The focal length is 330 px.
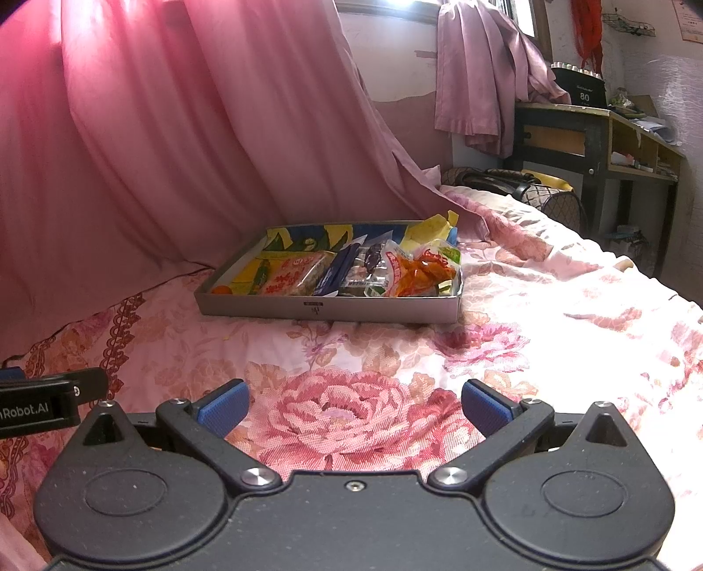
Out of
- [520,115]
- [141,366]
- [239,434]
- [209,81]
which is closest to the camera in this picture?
[239,434]

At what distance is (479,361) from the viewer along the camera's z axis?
321 mm

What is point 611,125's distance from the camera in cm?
53.2

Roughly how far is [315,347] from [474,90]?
2.513 feet

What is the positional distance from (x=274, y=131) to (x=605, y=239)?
166.9 cm

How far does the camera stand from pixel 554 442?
2.90 inches

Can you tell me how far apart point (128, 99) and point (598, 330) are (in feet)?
2.65

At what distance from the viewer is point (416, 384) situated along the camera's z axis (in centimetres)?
30.0

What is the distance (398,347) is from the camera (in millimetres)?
346

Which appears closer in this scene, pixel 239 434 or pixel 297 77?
pixel 239 434

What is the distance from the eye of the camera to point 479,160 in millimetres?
875

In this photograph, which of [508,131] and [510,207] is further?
[508,131]

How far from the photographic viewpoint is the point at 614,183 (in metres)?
1.24

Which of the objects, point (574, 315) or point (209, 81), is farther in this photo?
point (209, 81)

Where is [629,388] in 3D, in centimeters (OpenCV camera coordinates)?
(28.3, 8.8, 24.1)

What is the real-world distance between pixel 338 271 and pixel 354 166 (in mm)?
285

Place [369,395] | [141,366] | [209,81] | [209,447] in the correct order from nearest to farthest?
[209,447] → [369,395] → [141,366] → [209,81]

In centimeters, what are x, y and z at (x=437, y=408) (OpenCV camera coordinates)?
(7.3, 9.4, 27.6)

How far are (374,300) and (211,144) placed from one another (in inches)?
18.69

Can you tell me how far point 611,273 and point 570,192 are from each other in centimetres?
32.2

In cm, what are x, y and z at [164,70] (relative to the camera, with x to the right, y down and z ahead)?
(-36.4, -44.5, 42.8)

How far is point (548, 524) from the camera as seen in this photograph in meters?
0.04

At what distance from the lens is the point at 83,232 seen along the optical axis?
48.3 cm
